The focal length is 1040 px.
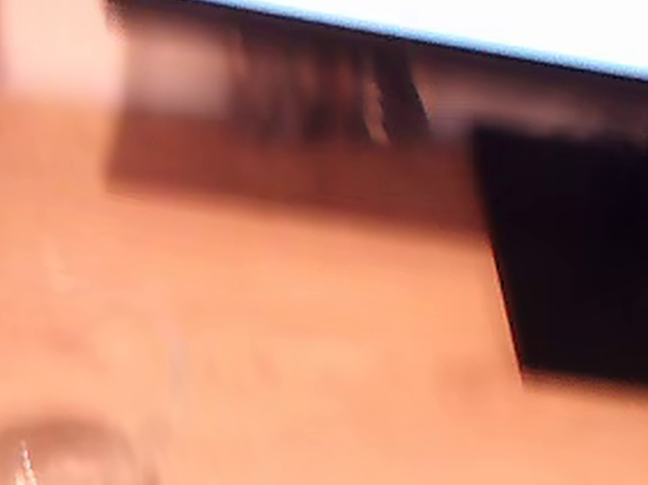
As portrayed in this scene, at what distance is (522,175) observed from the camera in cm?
53.1

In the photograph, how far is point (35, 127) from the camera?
0.490 metres

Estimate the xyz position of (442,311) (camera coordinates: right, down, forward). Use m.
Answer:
(0.051, 0.030, 0.449)

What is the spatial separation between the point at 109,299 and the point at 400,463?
0.133m

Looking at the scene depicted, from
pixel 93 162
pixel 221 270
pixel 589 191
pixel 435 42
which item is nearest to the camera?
pixel 435 42

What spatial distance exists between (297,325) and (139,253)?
0.074 m

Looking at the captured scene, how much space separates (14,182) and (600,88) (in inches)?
9.73

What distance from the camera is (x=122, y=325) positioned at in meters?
0.403

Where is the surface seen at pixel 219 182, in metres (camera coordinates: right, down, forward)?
(-0.049, -0.028, 0.487)

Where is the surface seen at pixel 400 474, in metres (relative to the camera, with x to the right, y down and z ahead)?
(0.028, 0.085, 0.374)

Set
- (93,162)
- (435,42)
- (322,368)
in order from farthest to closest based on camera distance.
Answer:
(93,162) → (322,368) → (435,42)

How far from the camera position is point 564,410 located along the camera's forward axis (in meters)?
0.418

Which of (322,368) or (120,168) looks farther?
(120,168)

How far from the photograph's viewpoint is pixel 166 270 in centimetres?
43.2

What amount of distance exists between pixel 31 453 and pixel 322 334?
12.8 centimetres

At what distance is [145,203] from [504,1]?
0.606 ft

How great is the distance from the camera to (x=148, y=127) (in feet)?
1.668

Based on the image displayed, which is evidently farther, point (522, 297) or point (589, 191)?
point (589, 191)

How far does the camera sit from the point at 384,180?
515 mm

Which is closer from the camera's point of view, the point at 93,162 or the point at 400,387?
the point at 400,387

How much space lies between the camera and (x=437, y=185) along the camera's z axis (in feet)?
1.714

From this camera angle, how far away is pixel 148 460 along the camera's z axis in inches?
13.99

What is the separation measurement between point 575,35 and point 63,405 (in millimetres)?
222
